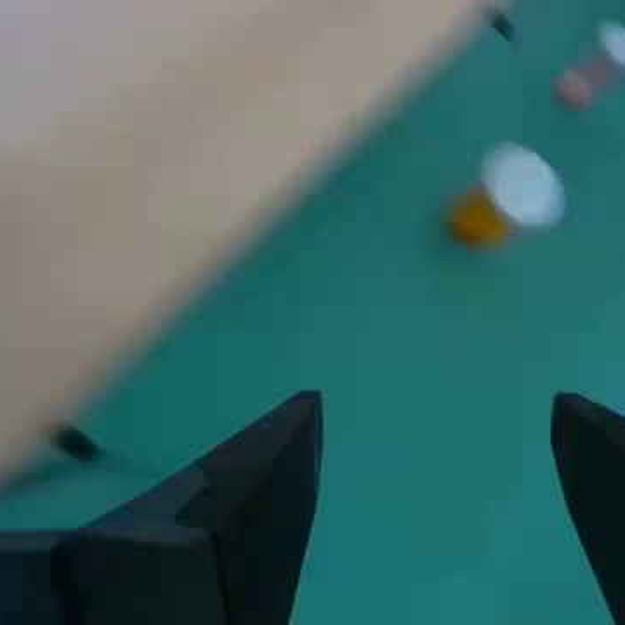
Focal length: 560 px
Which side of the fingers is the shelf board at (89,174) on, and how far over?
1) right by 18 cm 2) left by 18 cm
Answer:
2
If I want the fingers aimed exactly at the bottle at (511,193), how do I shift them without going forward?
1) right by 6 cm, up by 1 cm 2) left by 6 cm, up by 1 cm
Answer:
1
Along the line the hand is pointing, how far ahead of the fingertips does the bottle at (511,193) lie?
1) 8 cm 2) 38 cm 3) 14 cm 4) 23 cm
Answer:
4
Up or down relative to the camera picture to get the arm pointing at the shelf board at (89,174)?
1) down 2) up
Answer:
2
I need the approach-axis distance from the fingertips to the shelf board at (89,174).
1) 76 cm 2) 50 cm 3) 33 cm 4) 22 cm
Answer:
4
